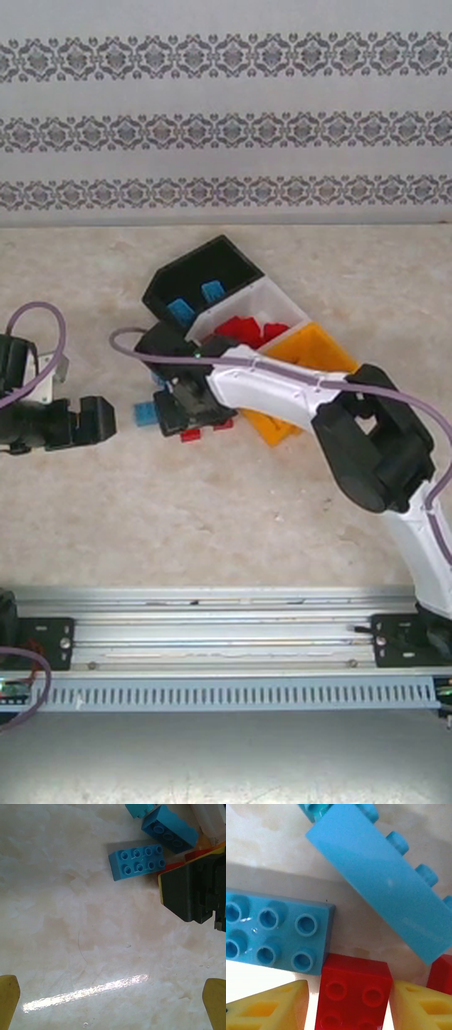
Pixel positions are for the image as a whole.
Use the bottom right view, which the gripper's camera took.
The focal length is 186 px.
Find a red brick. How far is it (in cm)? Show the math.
Location: (355, 984)
Endpoints: (319, 991), (387, 1000)
Size in pixels = sqrt((387 - 319)**2 + (1000 - 991)**2) = 69 px
Physical size ~ 3.1 cm
Depth = focal length * physical size / size in pixels = 186 * 3.1 / 69 = 8.4 cm
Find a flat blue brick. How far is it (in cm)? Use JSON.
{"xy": [263, 928], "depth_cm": 8.1}
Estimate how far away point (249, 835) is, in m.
0.10
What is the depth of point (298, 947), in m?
0.08
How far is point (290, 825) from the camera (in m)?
0.09
